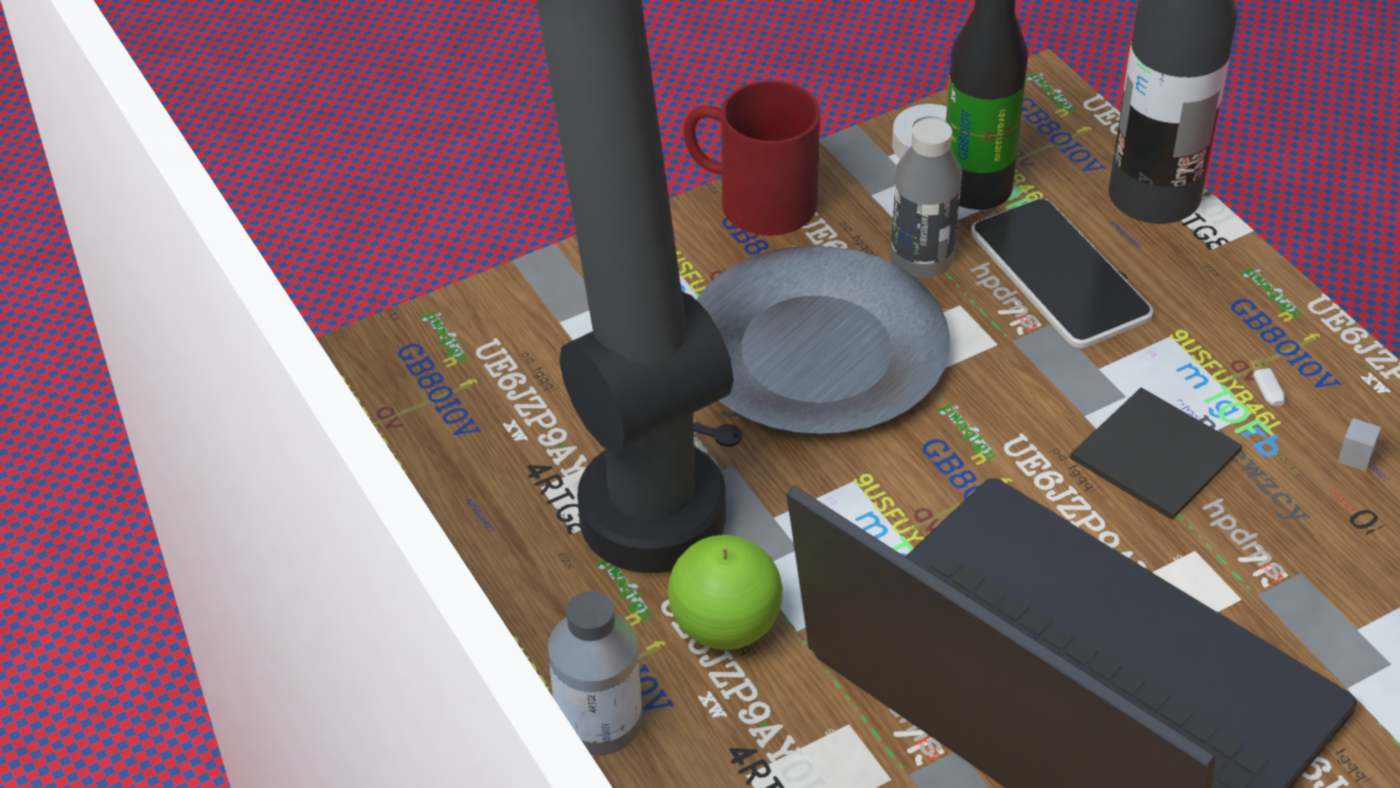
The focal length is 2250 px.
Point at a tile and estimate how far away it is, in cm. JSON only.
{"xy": [1156, 452], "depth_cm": 164.6}
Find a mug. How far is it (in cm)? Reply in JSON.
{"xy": [759, 169], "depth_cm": 177.3}
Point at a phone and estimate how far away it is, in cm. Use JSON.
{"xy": [1061, 273], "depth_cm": 177.6}
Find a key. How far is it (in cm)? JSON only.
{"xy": [721, 433], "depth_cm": 166.9}
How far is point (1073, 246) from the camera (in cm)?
179.8
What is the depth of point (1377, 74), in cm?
334.8
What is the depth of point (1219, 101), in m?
1.759
